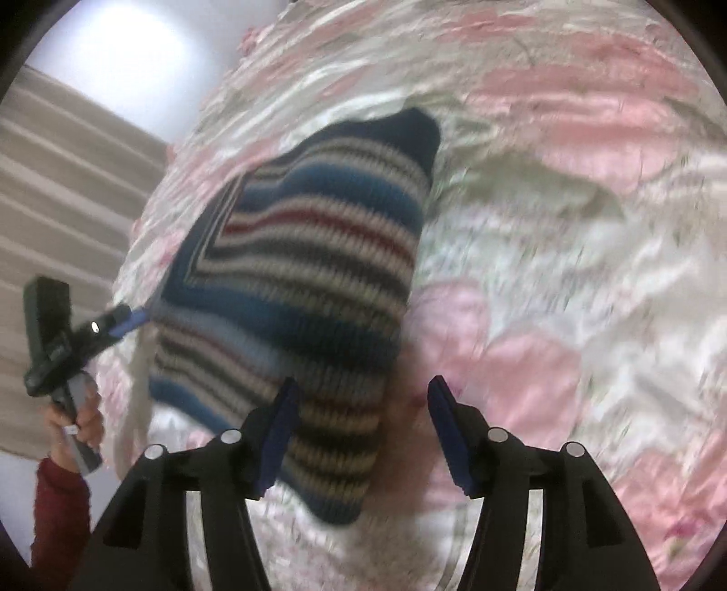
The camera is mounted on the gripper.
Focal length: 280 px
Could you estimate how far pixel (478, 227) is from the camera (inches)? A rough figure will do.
7in
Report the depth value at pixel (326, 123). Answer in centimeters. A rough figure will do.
26cm
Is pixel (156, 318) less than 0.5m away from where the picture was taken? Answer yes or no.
yes
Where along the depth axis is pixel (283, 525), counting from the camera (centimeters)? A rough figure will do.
17cm
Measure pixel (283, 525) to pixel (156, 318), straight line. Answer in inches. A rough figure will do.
9in
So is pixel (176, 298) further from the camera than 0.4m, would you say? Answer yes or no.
no
